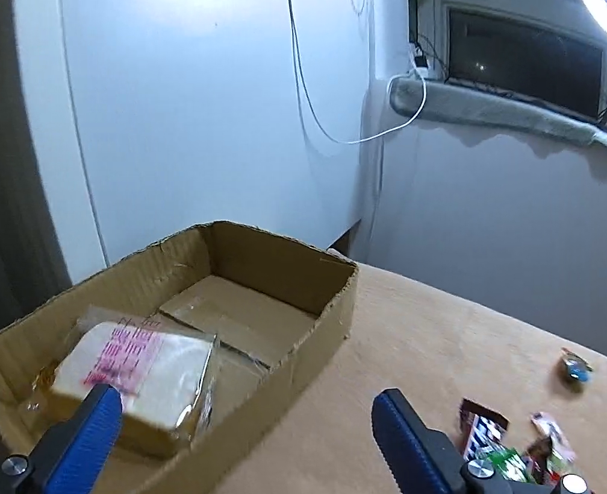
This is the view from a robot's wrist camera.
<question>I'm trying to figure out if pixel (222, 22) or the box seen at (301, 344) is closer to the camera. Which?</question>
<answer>Looks like the box seen at (301, 344).</answer>
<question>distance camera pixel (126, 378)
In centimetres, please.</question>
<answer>It's about 20.1 centimetres away.</answer>
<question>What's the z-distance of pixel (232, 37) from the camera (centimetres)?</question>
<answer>About 35.7 centimetres.</answer>
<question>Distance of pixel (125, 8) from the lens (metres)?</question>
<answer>0.233 metres or so.</answer>
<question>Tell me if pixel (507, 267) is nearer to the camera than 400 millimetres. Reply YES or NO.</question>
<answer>NO</answer>
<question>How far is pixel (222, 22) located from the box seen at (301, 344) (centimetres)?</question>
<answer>33.1 centimetres or so.</answer>
